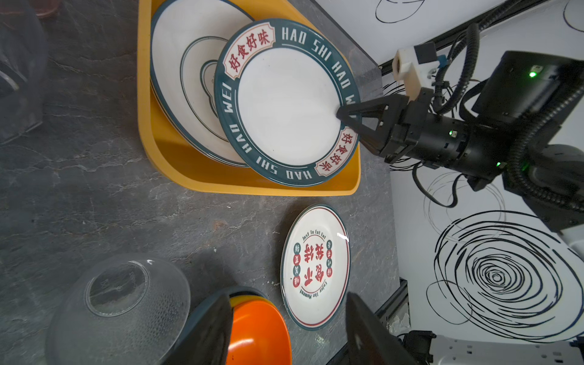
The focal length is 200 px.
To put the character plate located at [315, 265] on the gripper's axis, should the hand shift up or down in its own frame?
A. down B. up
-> A
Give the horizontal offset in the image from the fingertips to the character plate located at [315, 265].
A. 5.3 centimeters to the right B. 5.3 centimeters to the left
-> A
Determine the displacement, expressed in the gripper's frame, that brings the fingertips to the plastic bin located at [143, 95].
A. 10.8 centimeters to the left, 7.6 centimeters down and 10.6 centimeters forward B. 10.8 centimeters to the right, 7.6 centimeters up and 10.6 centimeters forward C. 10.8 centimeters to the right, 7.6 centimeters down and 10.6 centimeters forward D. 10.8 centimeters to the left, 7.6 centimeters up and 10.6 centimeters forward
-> D
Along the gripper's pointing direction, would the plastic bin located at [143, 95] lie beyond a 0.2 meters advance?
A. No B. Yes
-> A
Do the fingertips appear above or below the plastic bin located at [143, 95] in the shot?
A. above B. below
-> B
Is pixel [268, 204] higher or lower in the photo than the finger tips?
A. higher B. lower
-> A
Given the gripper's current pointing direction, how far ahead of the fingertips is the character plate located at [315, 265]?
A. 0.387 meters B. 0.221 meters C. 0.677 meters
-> B
